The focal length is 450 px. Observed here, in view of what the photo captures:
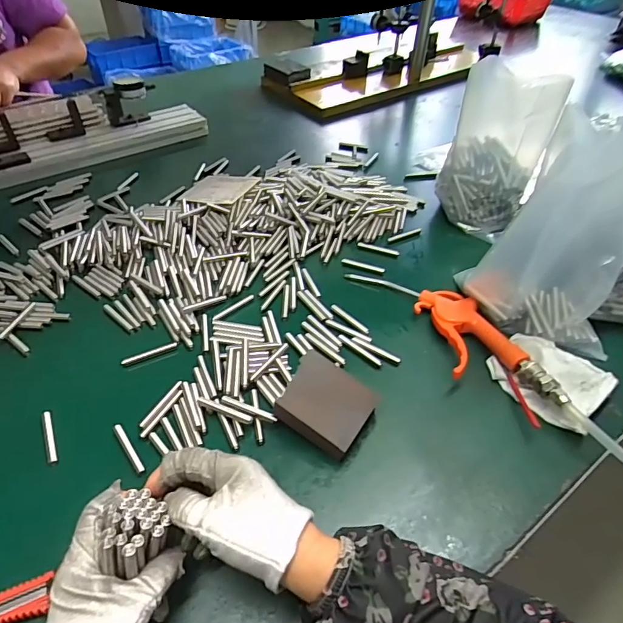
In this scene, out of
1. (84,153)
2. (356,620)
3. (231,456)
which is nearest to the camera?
(356,620)

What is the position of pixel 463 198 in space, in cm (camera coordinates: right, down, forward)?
(21.6, -16.0, 63.6)

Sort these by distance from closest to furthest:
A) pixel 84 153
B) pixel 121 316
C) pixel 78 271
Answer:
1. pixel 121 316
2. pixel 78 271
3. pixel 84 153

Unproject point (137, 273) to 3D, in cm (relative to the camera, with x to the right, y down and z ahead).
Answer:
(-22.5, -4.9, 58.0)

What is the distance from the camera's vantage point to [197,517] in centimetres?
28.0

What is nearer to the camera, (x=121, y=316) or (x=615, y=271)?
(x=615, y=271)

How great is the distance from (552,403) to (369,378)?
172 mm

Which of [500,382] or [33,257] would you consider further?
[33,257]

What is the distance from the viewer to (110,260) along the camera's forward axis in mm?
595

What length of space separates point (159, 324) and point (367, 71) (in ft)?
3.09

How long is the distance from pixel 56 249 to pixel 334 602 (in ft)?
1.84

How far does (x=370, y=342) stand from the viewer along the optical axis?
19.35 inches

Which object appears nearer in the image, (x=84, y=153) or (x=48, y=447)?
(x=48, y=447)

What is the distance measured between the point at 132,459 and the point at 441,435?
28.2cm

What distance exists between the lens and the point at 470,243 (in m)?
0.68

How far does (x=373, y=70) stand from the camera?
1.15 metres

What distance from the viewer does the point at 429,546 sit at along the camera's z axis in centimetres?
34.6

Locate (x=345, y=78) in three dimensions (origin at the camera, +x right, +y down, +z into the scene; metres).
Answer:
(0.085, -0.580, 1.112)

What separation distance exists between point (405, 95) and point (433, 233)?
0.59m

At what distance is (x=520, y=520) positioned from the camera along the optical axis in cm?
36.1

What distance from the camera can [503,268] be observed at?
17.99 inches

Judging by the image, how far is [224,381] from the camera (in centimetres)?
45.1

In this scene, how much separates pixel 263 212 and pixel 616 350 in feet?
1.57
